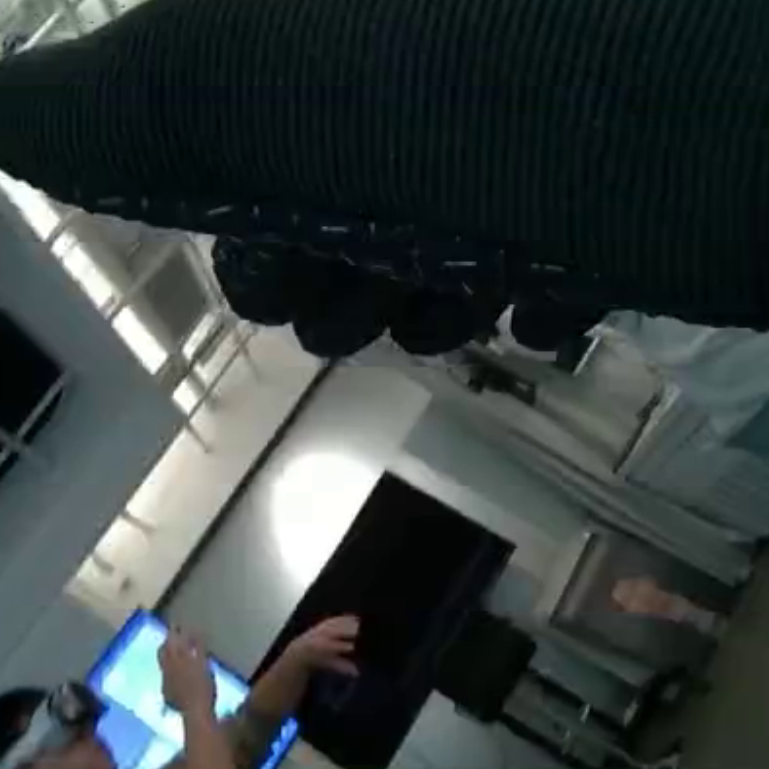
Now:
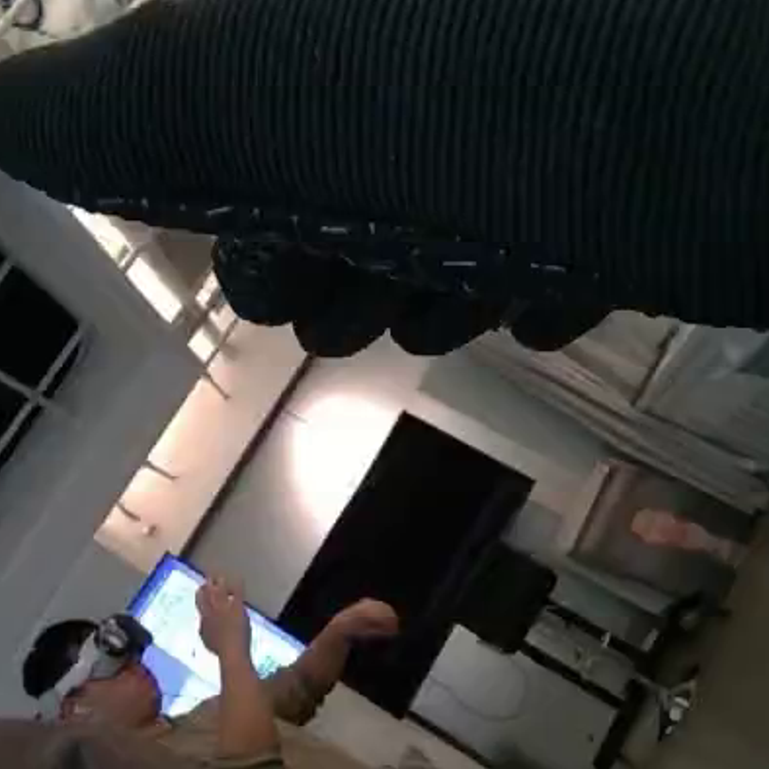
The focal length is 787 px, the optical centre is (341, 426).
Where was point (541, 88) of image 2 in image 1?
on the gripper
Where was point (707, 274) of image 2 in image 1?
on the gripper
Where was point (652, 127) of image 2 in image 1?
on the gripper
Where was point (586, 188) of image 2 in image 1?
on the gripper
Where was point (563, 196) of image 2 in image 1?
on the gripper
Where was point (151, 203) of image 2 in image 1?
on the gripper
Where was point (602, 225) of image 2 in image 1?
on the gripper
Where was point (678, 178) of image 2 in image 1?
on the gripper
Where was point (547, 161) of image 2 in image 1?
on the gripper
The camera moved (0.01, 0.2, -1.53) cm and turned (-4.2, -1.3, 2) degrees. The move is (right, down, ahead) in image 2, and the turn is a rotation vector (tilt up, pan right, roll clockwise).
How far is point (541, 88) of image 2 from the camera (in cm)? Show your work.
In image 1: it moves with the camera, so can't triangulate
Depth by eye ≈ 6.1 cm
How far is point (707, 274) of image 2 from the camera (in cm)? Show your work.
In image 1: it moves with the camera, so can't triangulate
Depth by eye ≈ 6.0 cm
